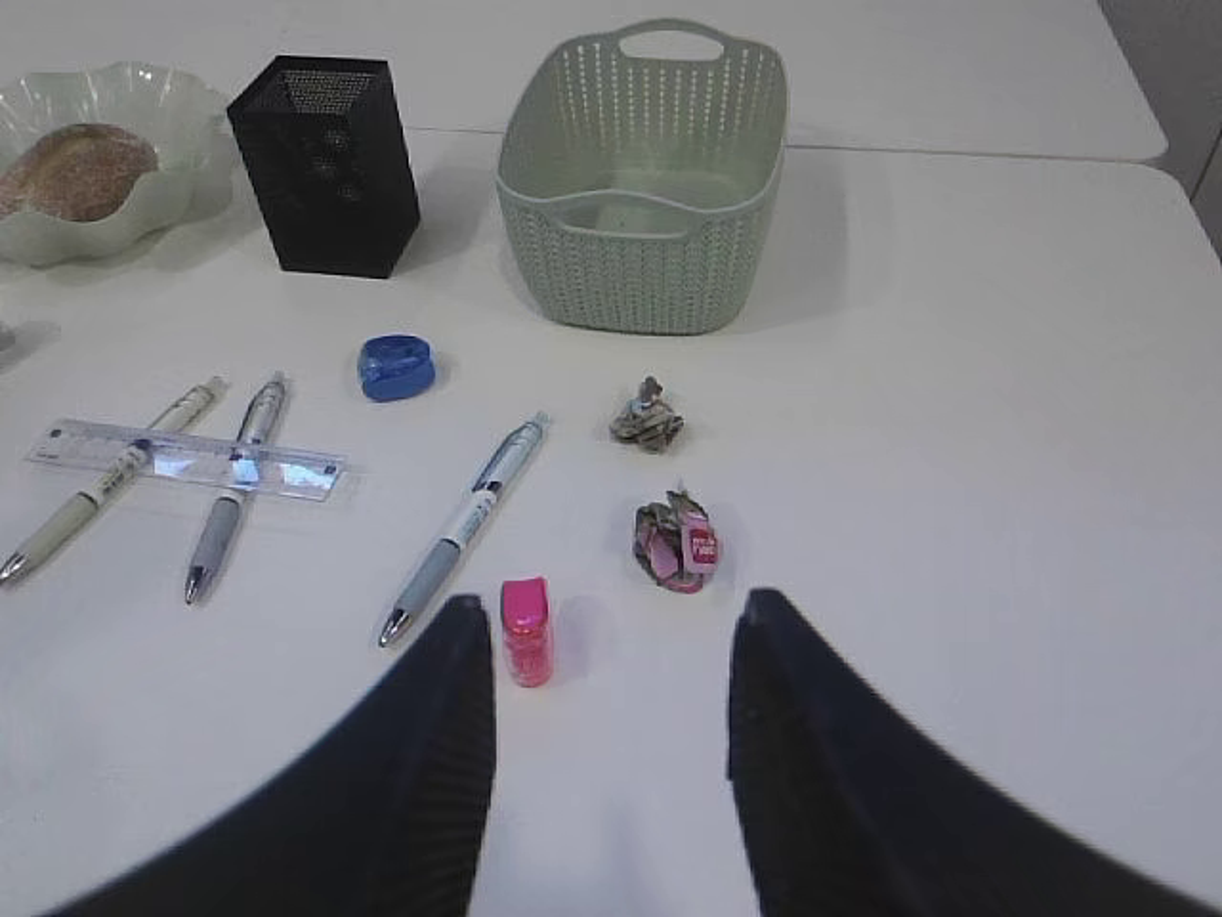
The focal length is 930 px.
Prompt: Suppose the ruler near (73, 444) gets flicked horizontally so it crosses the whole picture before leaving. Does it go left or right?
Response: right

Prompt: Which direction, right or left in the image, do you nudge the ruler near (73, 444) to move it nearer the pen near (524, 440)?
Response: right

